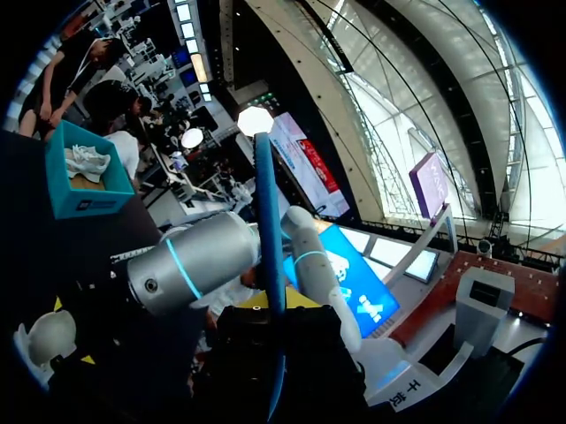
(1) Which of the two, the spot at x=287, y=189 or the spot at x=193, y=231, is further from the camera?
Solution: For the spot at x=287, y=189 versus the spot at x=193, y=231, the deeper object is the spot at x=287, y=189.
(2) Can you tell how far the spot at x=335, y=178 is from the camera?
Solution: The spot at x=335, y=178 lies at roughly 6.31 m from the camera.
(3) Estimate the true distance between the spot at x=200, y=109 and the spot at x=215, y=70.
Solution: The real-world distance between the spot at x=200, y=109 and the spot at x=215, y=70 is approximately 1.78 m.
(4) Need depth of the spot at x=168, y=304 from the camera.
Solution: In camera coordinates, the spot at x=168, y=304 has a depth of 0.19 m.
